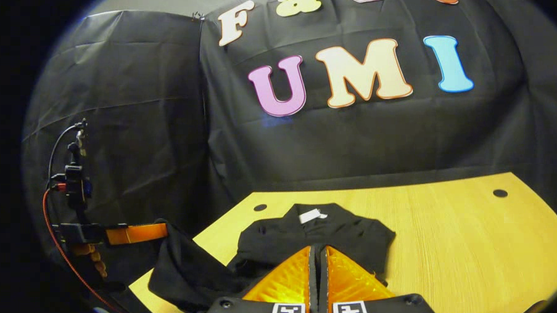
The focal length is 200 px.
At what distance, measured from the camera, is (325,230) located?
467 millimetres

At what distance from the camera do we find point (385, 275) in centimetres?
27.4

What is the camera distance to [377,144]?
0.770 metres

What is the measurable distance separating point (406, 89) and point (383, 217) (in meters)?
0.578

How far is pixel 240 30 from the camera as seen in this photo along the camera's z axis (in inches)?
36.62

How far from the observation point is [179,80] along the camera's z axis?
98.5 cm

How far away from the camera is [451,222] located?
0.336m

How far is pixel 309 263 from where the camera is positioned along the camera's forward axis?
0.356 ft

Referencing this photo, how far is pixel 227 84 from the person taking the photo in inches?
41.44

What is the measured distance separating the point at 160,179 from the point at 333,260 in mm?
1051

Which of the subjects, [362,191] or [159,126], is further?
[159,126]

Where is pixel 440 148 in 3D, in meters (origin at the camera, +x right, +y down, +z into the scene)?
(0.649, -0.061, 0.636)

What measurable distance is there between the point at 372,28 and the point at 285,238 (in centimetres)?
97.1

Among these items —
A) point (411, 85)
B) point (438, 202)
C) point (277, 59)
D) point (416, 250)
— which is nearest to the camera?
point (416, 250)

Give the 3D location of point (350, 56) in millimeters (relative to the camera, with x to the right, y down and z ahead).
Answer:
(280, -495, 732)

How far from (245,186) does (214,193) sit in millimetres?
216

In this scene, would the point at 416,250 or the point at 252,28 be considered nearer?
the point at 416,250

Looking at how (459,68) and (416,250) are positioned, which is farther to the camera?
(459,68)

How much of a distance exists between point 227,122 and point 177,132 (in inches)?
11.50

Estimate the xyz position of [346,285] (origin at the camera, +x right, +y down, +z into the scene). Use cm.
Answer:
(3.2, 7.4, 7.9)

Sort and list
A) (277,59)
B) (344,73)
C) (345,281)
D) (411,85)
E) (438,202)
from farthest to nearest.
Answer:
(277,59) → (344,73) → (411,85) → (438,202) → (345,281)

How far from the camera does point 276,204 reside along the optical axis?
2.377 feet

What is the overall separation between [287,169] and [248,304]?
37.10 inches
